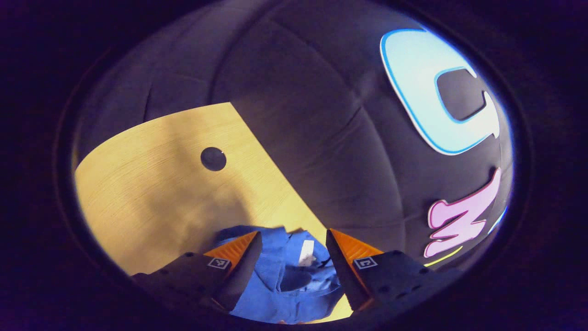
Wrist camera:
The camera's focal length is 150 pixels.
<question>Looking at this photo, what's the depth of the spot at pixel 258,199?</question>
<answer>The distance from the camera to the spot at pixel 258,199 comes out to 34.5 cm.</answer>
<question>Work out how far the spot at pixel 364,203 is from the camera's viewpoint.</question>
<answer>Seen from the camera, the spot at pixel 364,203 lies at a depth of 32.4 cm.</answer>
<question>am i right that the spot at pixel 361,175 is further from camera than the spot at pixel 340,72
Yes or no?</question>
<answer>Yes</answer>
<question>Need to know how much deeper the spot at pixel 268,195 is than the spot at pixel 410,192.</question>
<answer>The depth gap between the spot at pixel 410,192 and the farther spot at pixel 268,195 is 11.8 cm.</answer>
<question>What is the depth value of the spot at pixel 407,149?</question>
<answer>In this image, the depth of the spot at pixel 407,149 is roughly 20.6 cm.</answer>
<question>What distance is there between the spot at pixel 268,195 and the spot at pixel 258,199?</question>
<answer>The estimated distance from the spot at pixel 258,199 to the spot at pixel 268,195 is 3.4 cm.</answer>
